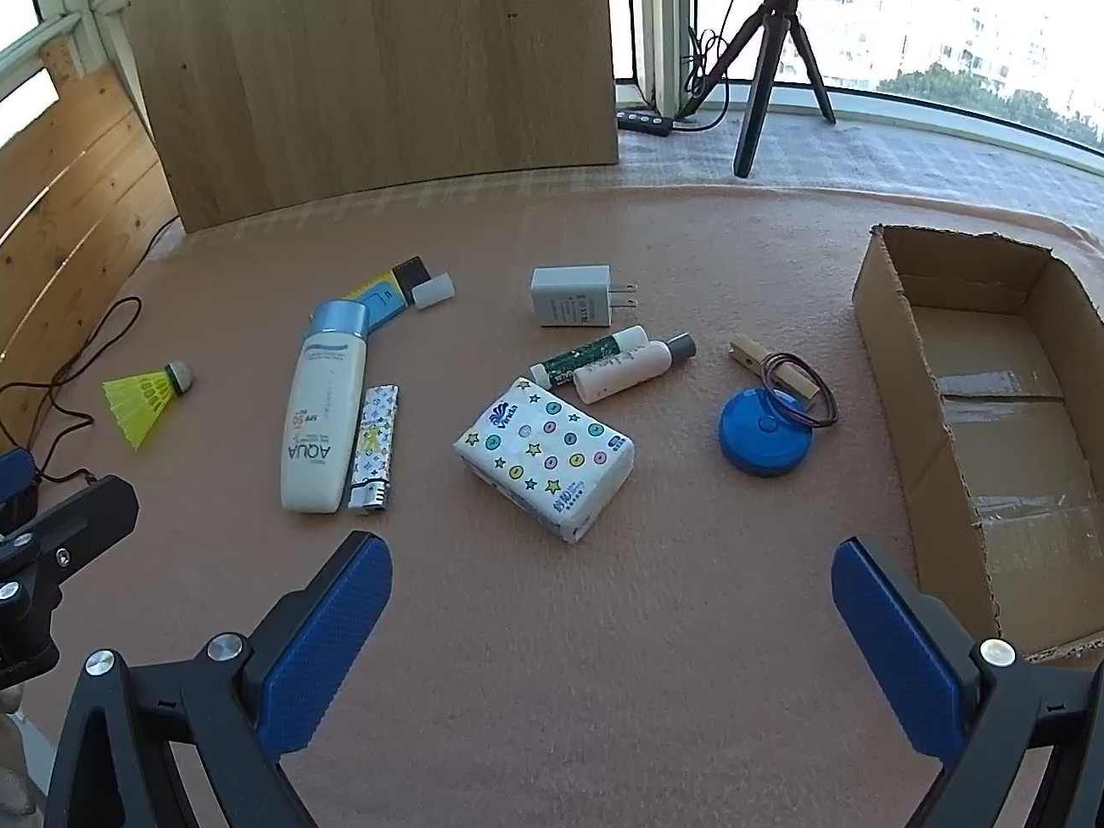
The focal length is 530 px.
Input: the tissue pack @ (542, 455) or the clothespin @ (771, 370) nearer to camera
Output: The tissue pack.
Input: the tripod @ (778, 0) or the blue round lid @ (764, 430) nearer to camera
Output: The blue round lid.
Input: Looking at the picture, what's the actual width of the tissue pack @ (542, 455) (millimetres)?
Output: 77 millimetres.
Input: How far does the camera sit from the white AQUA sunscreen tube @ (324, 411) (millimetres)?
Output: 273 millimetres.
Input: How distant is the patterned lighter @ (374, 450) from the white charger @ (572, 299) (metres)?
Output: 0.146 metres.
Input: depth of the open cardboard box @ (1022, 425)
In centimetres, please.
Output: 25.7 centimetres.
